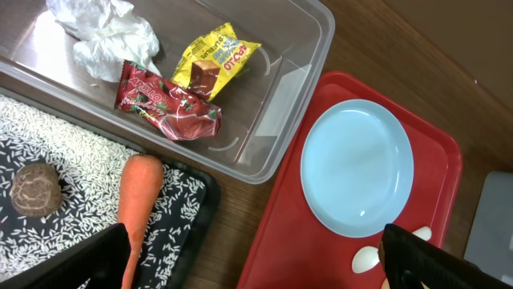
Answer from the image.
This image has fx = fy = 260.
Want the tissue closer to the image centre? Push it from which side, left or right?
=> left
If the arm is centered on the yellow wrapper at 218,53 and needs to be centered on the tissue, does it move left or right in the camera view?
=> left
If both were equally far from the lens, would the light blue bowl at 357,157 block more of the view behind it than the yellow wrapper at 218,53?
=> yes
If the screen darkens row by row starting at the bottom, which of the red wrapper at 186,116 or the yellow wrapper at 218,53 goes dark first?
=> the red wrapper
Should a rope on the light blue bowl at 357,157 be pulled leftwards to centre it in the frame?
=> yes
